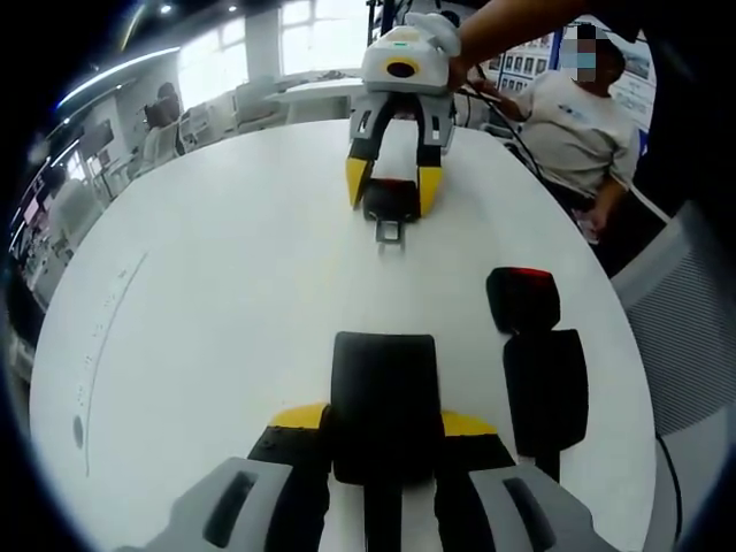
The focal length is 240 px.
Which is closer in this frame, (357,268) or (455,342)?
(455,342)

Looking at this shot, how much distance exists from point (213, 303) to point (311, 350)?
9.4 centimetres

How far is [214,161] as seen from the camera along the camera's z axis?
0.35 metres

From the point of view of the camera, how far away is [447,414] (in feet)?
0.32

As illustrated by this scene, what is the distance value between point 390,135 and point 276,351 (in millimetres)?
436

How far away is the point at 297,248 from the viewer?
197 mm

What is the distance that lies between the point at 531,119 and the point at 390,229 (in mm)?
984

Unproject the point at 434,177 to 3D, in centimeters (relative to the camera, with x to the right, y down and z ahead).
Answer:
(5.2, -11.0, 20.0)

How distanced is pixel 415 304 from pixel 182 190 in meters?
0.42

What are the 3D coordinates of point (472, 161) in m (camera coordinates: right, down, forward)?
(0.157, -0.225, 0.336)

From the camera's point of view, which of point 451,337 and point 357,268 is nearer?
point 451,337

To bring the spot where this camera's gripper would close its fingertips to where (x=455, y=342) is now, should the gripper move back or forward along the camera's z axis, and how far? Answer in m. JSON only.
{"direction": "forward", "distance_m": 0.037}

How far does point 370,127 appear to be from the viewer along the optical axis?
7.84 inches

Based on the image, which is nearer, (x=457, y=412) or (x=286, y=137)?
(x=457, y=412)

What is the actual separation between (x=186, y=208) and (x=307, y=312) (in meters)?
0.27

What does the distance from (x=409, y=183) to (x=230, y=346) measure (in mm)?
209

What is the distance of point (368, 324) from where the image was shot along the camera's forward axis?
158 mm

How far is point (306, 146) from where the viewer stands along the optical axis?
13.90 inches

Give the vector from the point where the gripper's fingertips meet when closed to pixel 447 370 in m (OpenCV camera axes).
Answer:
(0.040, -0.014, 0.025)

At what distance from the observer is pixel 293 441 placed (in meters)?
0.08

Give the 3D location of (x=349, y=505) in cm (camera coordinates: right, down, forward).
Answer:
(-1.4, 10.7, 9.2)

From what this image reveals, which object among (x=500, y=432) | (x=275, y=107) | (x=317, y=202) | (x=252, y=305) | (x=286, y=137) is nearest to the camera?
(x=500, y=432)

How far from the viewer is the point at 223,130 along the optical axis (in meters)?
2.45

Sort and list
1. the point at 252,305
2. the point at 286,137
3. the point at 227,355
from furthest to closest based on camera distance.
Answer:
the point at 286,137 → the point at 252,305 → the point at 227,355

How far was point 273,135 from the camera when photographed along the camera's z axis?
1.378ft

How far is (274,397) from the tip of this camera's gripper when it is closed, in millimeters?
65

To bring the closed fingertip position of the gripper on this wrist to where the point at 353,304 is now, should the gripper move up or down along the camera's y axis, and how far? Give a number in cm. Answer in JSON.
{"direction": "up", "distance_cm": 5.4}
